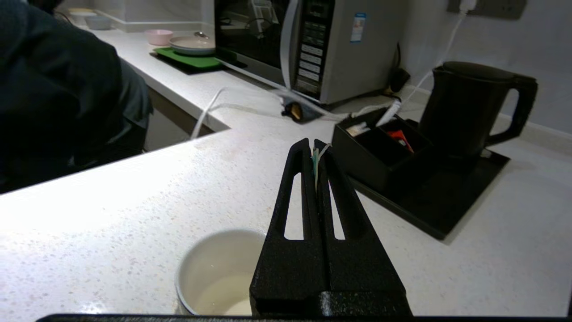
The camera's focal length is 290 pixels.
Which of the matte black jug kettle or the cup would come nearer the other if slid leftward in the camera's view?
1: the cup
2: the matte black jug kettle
2
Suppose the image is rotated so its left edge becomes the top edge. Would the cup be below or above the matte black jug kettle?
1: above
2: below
1
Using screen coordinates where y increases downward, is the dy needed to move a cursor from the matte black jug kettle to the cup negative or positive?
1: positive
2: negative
1
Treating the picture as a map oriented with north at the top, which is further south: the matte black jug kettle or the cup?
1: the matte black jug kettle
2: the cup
2
